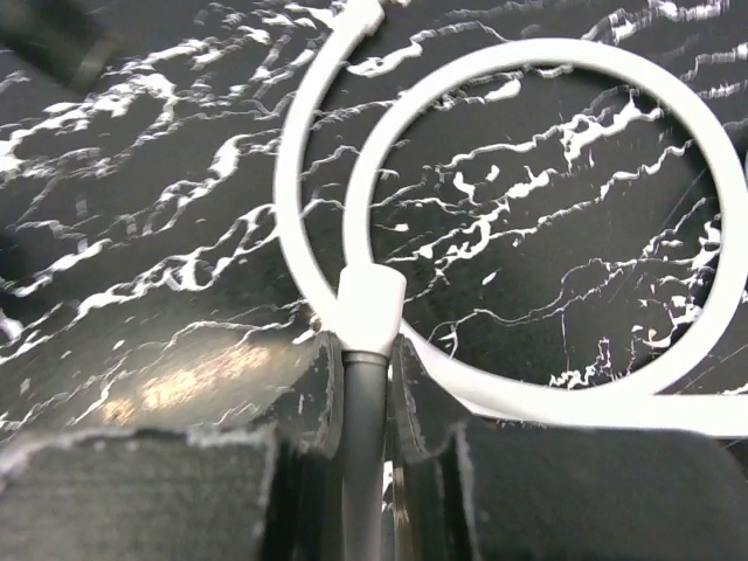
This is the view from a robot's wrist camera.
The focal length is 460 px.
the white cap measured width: 2.1 centimetres.
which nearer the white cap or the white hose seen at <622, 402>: The white cap.
